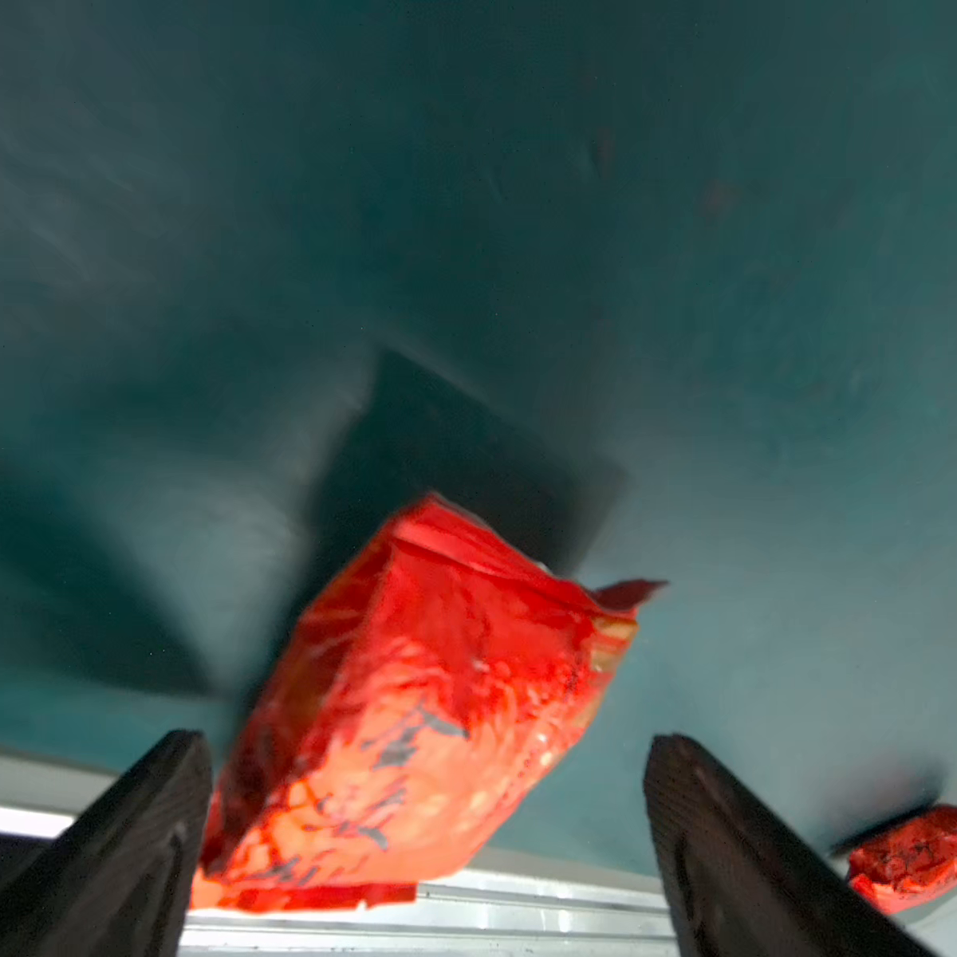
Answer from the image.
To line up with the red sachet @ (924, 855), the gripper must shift right.
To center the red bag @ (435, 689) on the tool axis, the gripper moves 0.1 centimetres to the right and 2.6 centimetres up.
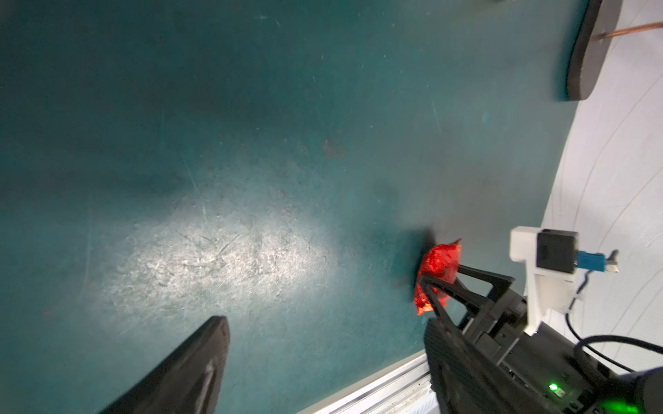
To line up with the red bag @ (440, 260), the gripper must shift right.
